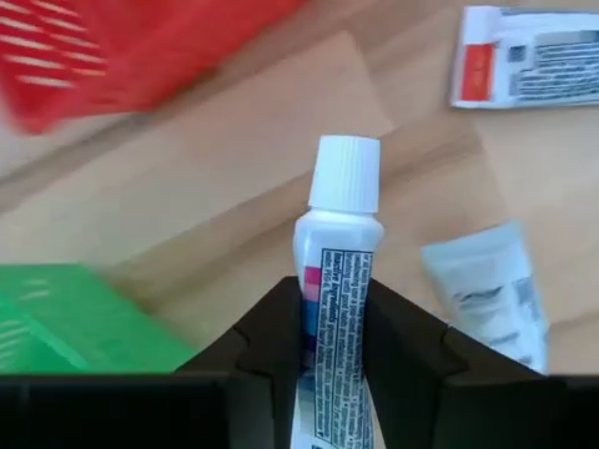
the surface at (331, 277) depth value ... 0.10 m.
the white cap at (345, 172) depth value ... 0.10 m.
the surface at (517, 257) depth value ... 0.14 m.
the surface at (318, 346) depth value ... 0.10 m.
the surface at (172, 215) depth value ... 0.17 m.
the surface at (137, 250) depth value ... 0.17 m.
